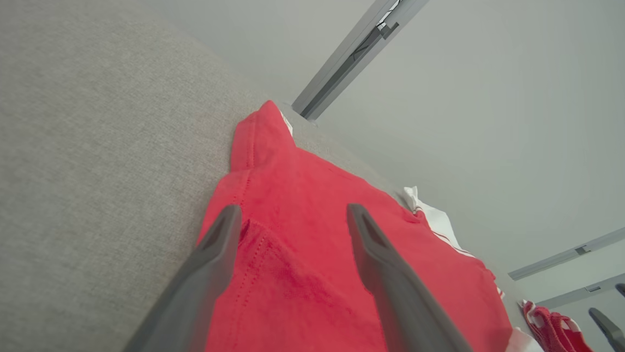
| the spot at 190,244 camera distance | 13 centimetres |
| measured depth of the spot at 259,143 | 19 centimetres |
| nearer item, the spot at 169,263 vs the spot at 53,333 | the spot at 53,333 |
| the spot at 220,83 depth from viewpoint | 25 centimetres |
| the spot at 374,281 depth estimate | 8 centimetres |
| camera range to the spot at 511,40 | 51 centimetres |
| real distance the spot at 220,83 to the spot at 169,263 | 18 centimetres |
